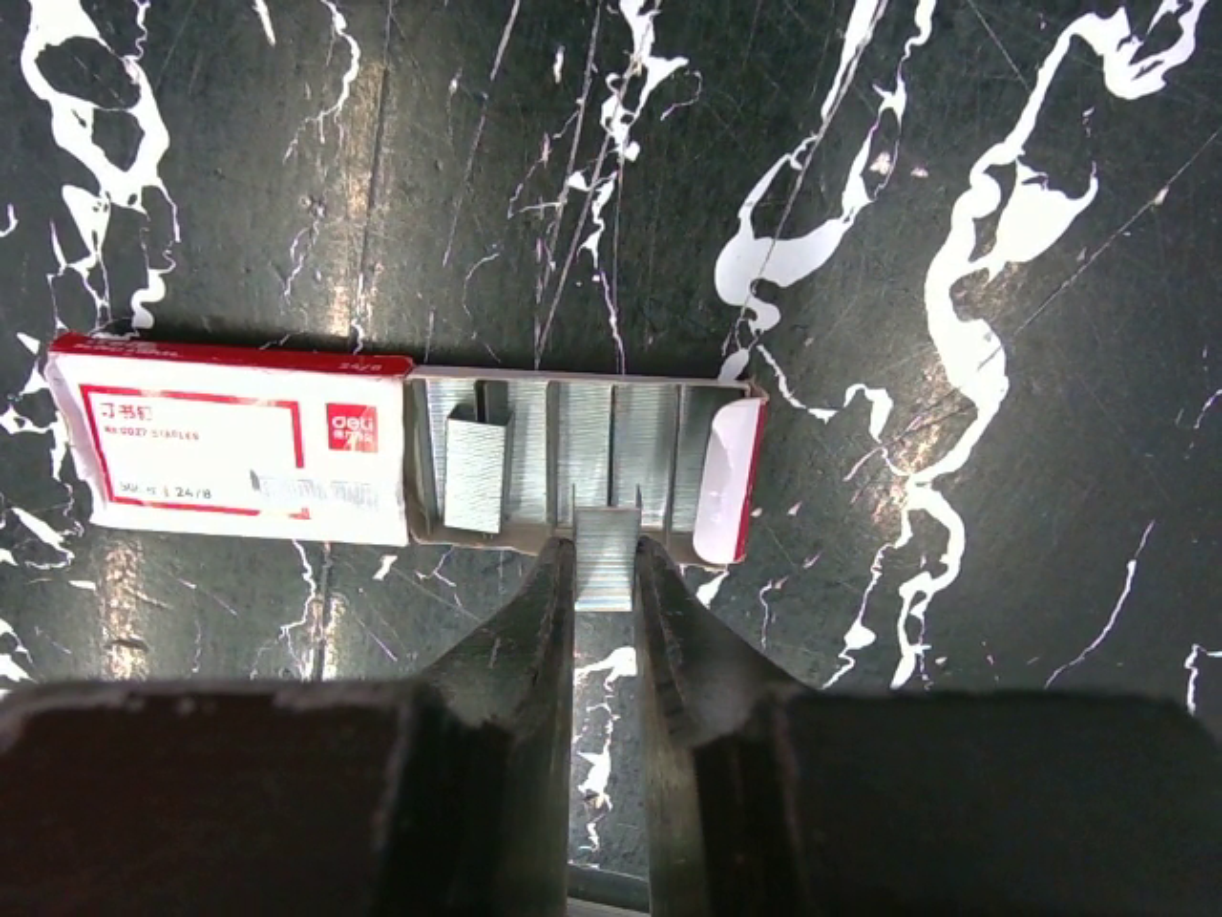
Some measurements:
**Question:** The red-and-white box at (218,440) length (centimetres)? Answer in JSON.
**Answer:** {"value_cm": 6.6}

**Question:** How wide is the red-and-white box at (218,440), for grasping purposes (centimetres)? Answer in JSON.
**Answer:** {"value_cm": 4.0}

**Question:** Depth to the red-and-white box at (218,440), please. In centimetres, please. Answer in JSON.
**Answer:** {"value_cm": 14.9}

